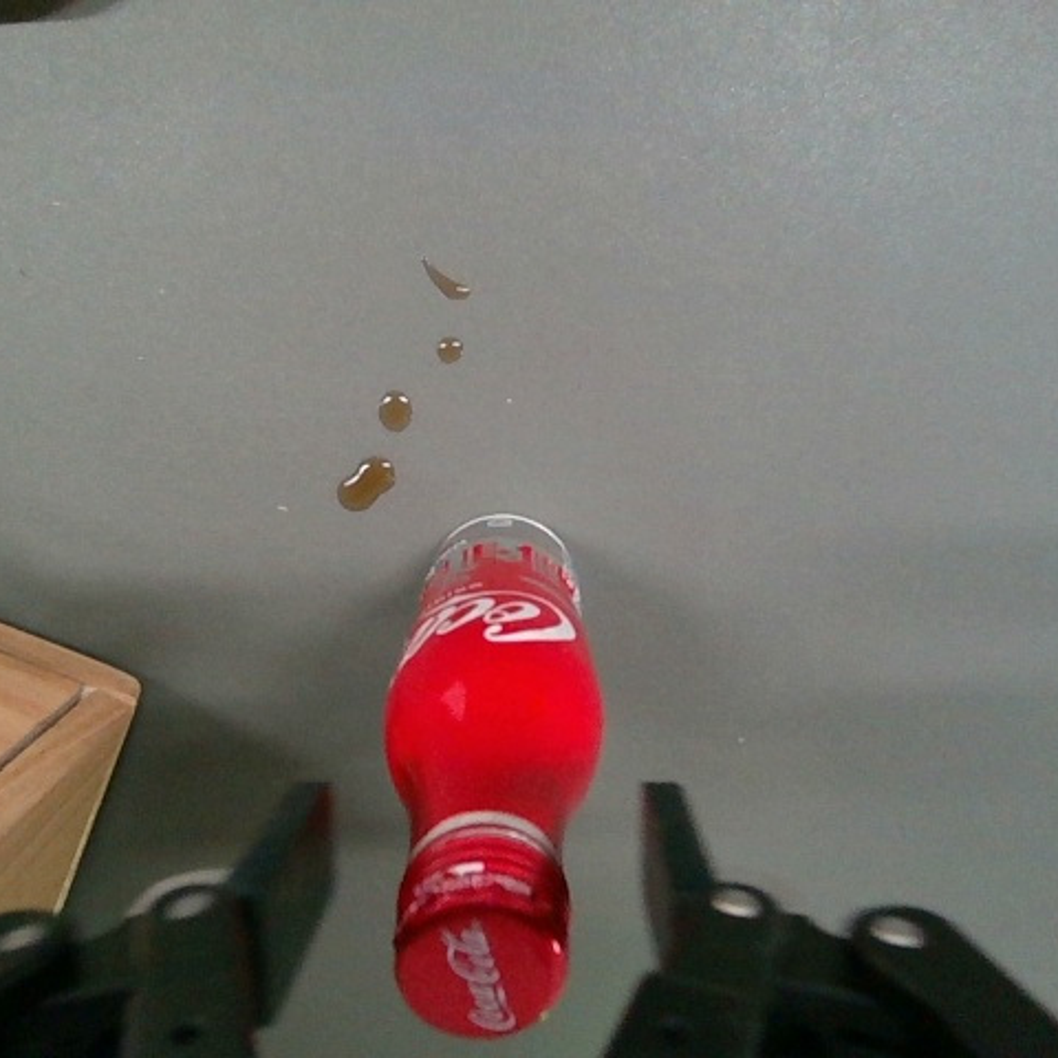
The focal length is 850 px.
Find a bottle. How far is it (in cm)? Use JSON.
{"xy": [497, 695], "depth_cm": 18.0}
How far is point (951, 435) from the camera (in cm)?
30.0
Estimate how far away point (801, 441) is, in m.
0.298
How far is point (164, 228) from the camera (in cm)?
27.2
